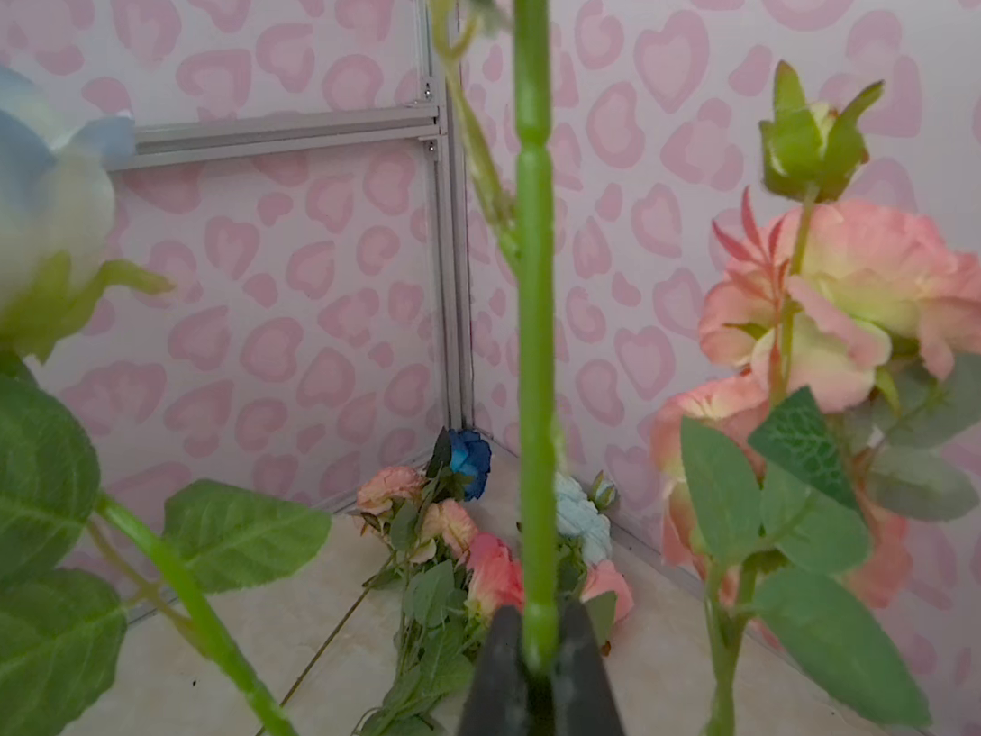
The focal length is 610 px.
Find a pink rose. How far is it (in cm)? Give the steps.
Location: (397, 485)
Opposite edges: (357, 504), (422, 473)
Size in the image = sqrt((422 - 357)^2 + (504 - 473)^2) = 72 px
True size ≈ 7.0 cm
Depth = focal length * true size / size in the image = 610 * 7.0 / 72 = 59.3 cm
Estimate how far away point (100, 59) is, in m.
0.507
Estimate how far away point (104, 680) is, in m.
0.129
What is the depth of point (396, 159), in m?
0.718
